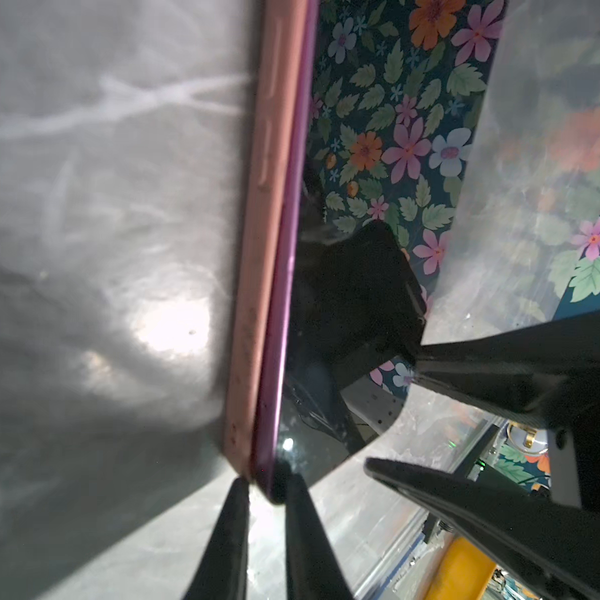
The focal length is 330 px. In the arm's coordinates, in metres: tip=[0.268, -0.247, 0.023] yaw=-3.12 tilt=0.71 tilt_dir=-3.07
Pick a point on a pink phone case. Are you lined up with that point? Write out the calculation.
Pink phone case: at (260, 208)
Where the gripper would land, going straight down: (236, 461)
Gap right in the image ≈ 0.004 m
Gap up in the image ≈ 0.074 m
Image right, in the arm's axes = (cos(yaw), sin(yaw)) = (cos(-3.12), sin(-3.12)) = (-1.000, -0.022)
Image up, in the arm's axes = (-sin(yaw), cos(yaw)) = (0.022, -1.000)
Move = gap right · image right + gap up · image up = 0.004 · (-1.000, -0.022) + 0.074 · (0.022, -1.000) = (-0.002, -0.074) m
Goal = tip + move = (0.268, -0.247) + (-0.002, -0.074) = (0.266, -0.321) m
Distance to move = √((-0.002)² + (-0.074)²) = 0.074 m
Lined up (within 0.02 m)? 0.074 ≥ 0.02, so no
